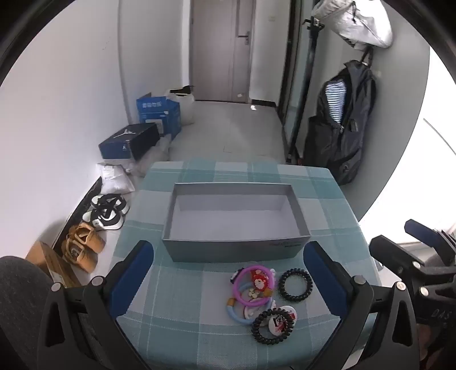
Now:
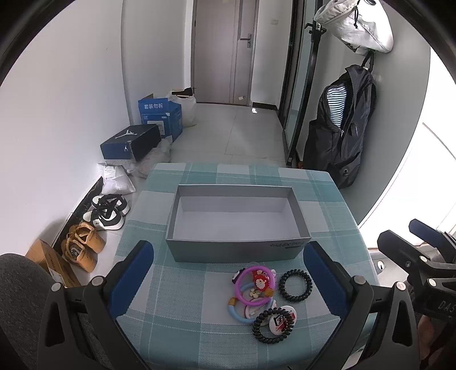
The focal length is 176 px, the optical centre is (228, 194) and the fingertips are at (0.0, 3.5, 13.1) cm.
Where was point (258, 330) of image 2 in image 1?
[258, 331]
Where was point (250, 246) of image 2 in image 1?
[249, 245]
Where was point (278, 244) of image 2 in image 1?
[277, 243]
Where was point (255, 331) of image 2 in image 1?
[254, 331]
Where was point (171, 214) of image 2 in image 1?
[168, 214]
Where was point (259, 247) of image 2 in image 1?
[258, 246]
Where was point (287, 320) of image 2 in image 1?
[287, 320]
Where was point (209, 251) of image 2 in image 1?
[206, 252]
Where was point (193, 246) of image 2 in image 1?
[190, 247]
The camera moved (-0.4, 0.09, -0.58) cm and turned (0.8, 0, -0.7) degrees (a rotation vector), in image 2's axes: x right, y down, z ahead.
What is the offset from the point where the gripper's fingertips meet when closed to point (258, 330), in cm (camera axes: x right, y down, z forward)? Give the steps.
Same point in image 1: (258, 331)
Lens distortion: too large to triangulate
Estimated depth ≈ 16.1 cm
Right of the camera ≈ 3.7 cm
Down from the camera ≈ 16.4 cm
Offset = (right, down, depth) − fingertips = (3.7, 16.4, 16.1) − (0.0, 3.5, 13.1) = (3.7, 12.9, 3.0) cm
Between the fingers? no
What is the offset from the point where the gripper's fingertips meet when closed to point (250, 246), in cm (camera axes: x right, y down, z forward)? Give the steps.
Same point in image 1: (249, 245)
Lens distortion: small
With the camera's turn undone = (249, 245) rotated by (-0.8, 0, 0.7) degrees = (248, 248)
Disparity in x = 248 − 250 = -2 px, too small to triangulate
Estimated depth ≈ 20.3 cm
Right of the camera ≈ 2.7 cm
Down from the camera ≈ 6.2 cm
Offset = (right, down, depth) − fingertips = (2.7, 6.2, 20.3) − (0.0, 3.5, 13.1) = (2.7, 2.7, 7.2) cm
Between the fingers? no
